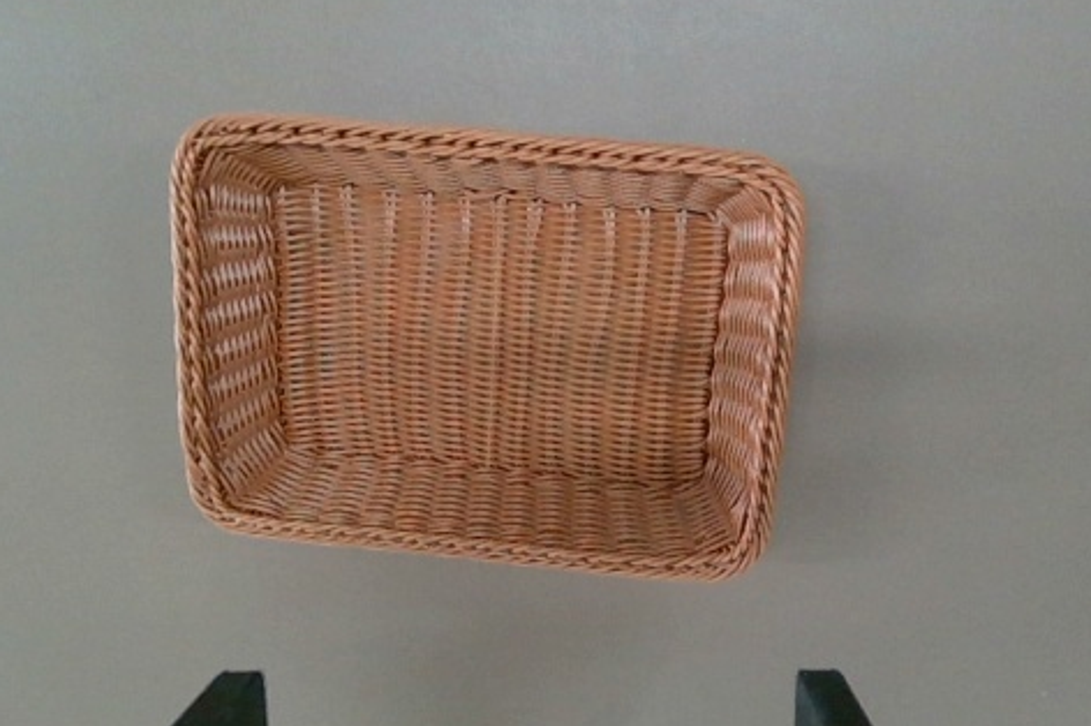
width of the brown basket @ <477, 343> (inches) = 13.0
